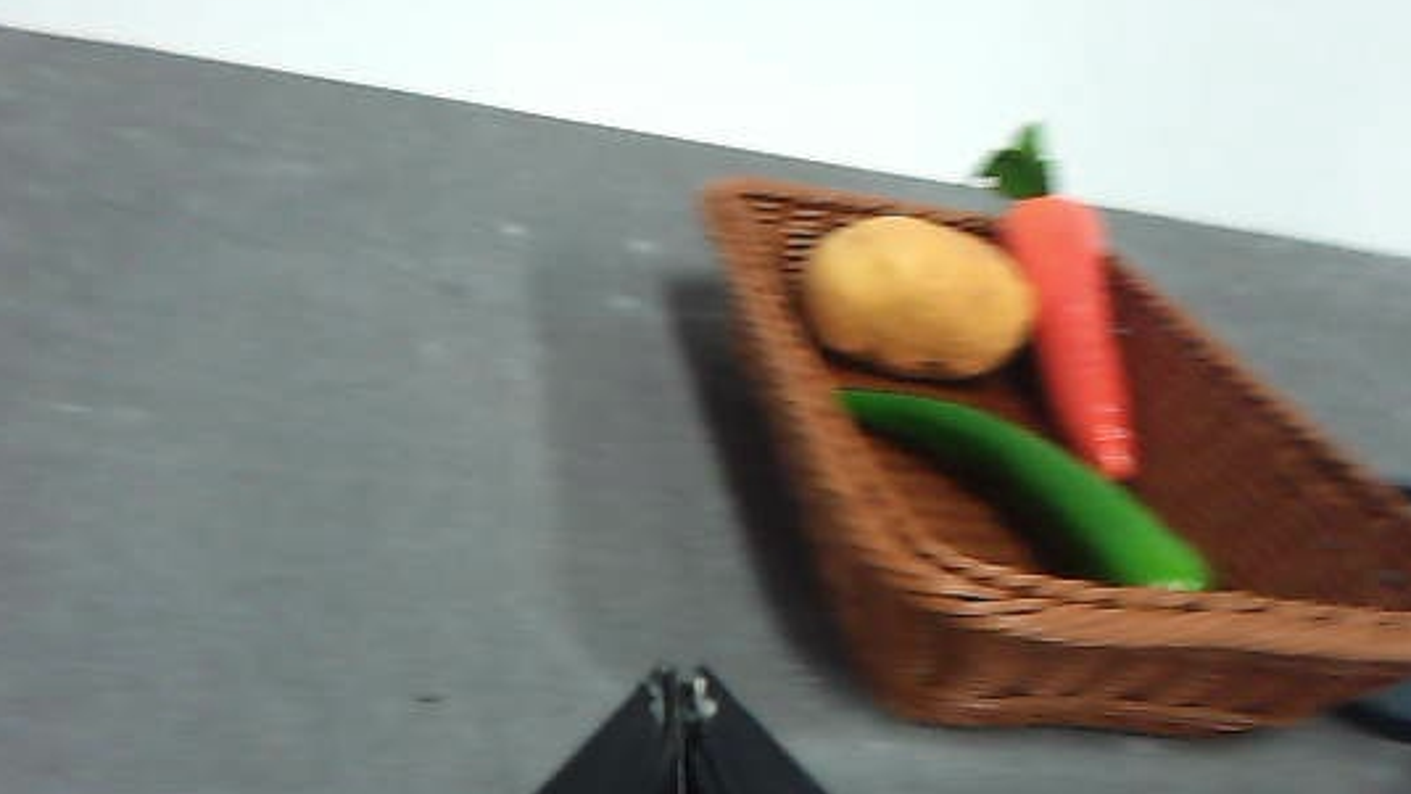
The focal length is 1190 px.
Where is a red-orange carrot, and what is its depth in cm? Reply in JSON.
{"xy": [1072, 317], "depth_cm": 47.2}
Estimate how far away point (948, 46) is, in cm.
75.2
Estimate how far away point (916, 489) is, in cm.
41.8
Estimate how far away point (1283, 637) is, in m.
0.29
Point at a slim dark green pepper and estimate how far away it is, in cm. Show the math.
Pixel: (1032, 494)
Edges: (1006, 515), (1059, 443)
Apparent size = √((1059 - 1006)² + (515 - 443)²) = 89 px
Physical size ≈ 3.0 cm
Depth = focal length × physical size / apparent size = 1190 × 3.0 / 89 = 40.1 cm
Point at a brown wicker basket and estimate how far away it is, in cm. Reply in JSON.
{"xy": [1296, 626], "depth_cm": 29.2}
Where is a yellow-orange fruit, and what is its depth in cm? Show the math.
Pixel: (919, 294)
Edges: (800, 298), (1032, 298)
Apparent size = 1032 - 800 = 232 px
Physical size ≈ 9.0 cm
Depth = focal length × physical size / apparent size = 1190 × 9.0 / 232 = 46.2 cm
